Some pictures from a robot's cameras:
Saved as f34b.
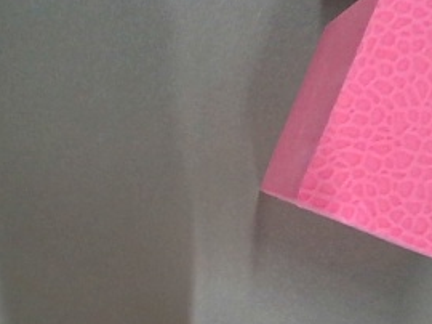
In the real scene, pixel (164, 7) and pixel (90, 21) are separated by 25 mm, point to point.
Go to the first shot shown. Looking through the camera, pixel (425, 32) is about 161 mm away.
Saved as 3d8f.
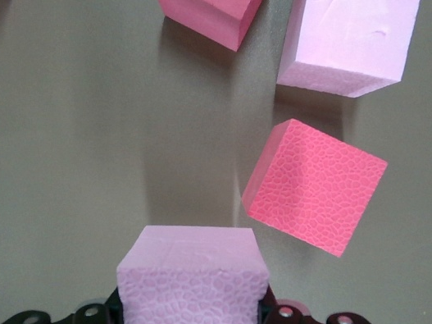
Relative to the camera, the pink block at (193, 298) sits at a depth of 124 mm.
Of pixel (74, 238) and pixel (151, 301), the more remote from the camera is pixel (74, 238).
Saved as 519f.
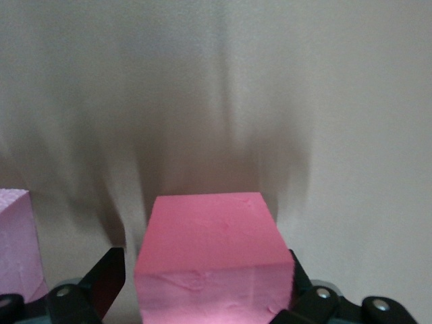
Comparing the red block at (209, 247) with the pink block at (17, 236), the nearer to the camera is the red block.
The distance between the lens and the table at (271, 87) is 132 mm.
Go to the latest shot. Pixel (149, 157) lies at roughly 139 mm from the camera.
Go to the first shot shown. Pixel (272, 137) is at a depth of 220 mm.
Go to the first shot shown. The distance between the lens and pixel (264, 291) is 221 mm.
